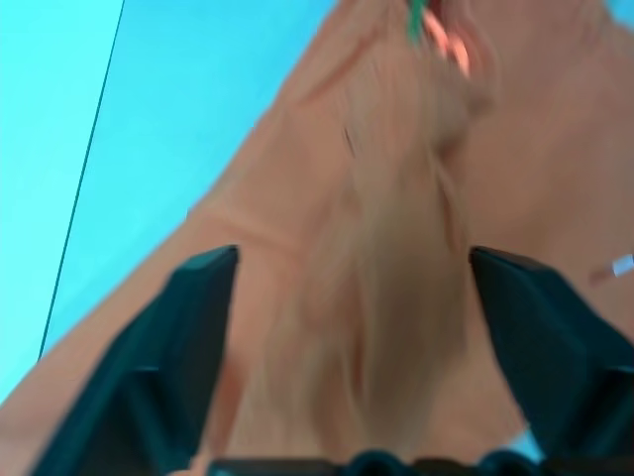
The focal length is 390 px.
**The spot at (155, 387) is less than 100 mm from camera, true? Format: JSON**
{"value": true}

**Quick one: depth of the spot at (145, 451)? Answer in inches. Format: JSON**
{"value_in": 2.6}

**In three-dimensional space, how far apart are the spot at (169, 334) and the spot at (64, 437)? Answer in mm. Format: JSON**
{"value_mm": 20}

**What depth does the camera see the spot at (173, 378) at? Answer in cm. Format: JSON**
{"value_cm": 6.4}

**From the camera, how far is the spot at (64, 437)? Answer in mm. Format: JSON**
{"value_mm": 56}

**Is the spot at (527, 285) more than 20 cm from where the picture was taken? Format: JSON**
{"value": false}

